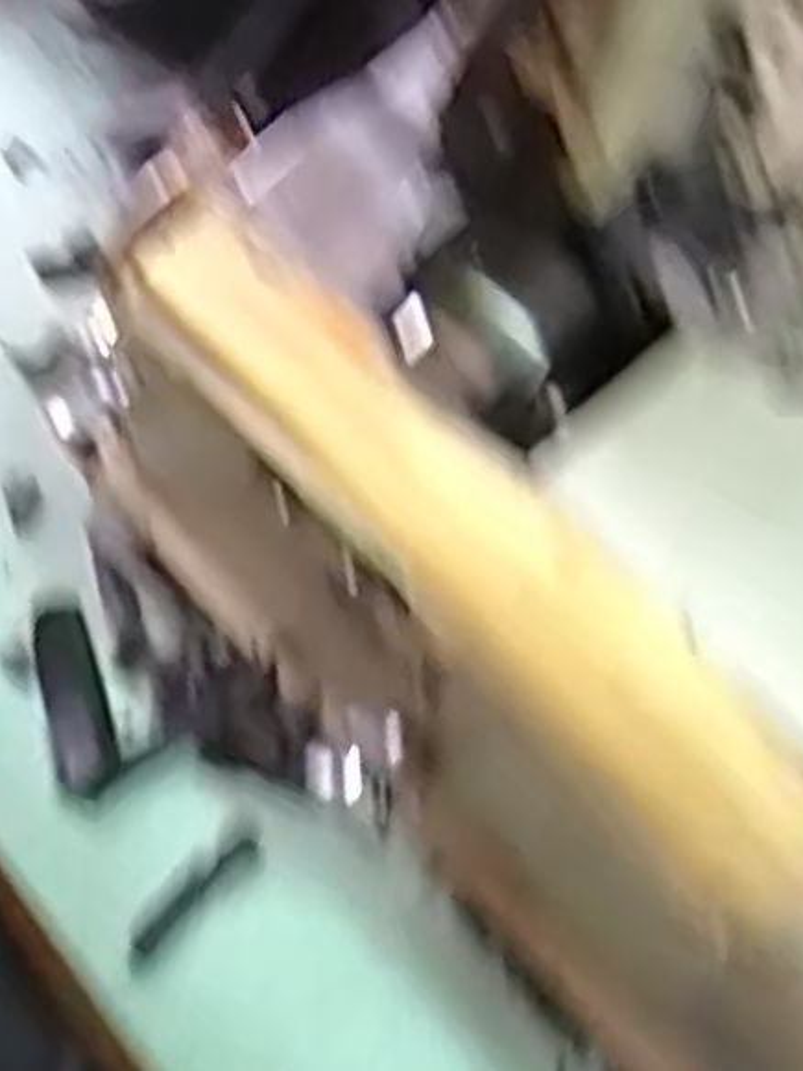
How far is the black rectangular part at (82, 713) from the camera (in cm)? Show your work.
Opposite edges: (56, 604), (94, 798)
Physical span ≈ 6.9 cm
Span in pixels = √((94 - 56)² + (798 - 604)²) = 198 px
Focal length ≈ 1320 px
Depth = focal length × physical span / span in pixels = 1320 × 6.9 / 198 = 46.0 cm
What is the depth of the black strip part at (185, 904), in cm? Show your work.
Opposite edges: (130, 953), (255, 837)
Physical span ≈ 5.7 cm
Span in pixels = √((255 - 130)² + (953 - 837)²) = 171 px
Depth = focal length × physical span / span in pixels = 1320 × 5.7 / 171 = 44.0 cm
